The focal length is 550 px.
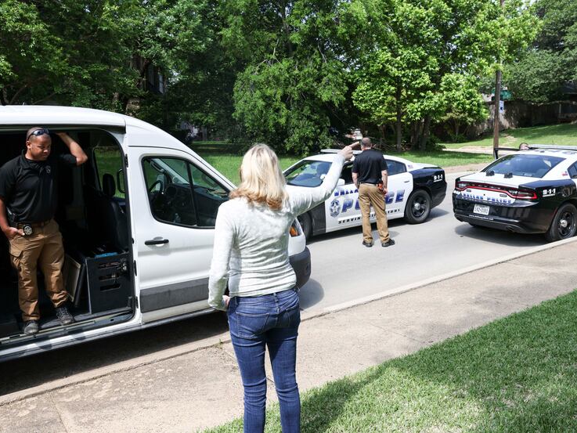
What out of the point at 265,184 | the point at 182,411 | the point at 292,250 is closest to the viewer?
the point at 265,184

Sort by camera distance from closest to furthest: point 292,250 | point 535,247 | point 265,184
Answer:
point 265,184
point 292,250
point 535,247

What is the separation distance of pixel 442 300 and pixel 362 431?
3.44 meters

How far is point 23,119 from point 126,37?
19.2 metres

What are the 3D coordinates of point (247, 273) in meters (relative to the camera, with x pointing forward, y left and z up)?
(3.11, 0.23, -0.32)

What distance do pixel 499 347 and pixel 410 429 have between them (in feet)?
5.57

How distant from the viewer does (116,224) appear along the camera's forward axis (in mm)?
5892

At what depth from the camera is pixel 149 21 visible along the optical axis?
2719 centimetres

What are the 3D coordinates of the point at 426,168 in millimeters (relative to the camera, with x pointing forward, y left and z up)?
(11755, -2938, 1018)

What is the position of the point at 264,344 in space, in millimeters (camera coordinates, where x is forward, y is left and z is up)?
(3158, 138, -733)

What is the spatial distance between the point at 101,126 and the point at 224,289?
8.56 ft

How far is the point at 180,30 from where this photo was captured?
27786mm

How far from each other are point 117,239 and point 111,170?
1167 mm

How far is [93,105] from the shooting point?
2588 centimetres

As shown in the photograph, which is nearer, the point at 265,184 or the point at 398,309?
the point at 265,184

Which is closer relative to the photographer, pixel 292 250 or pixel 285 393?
pixel 285 393

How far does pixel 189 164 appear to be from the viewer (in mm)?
5584

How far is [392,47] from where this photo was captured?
29.1m

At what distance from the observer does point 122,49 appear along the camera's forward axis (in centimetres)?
2153

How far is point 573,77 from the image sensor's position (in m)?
41.2

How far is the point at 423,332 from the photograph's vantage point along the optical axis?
5.75m

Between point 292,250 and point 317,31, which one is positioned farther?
point 317,31

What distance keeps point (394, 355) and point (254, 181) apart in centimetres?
289
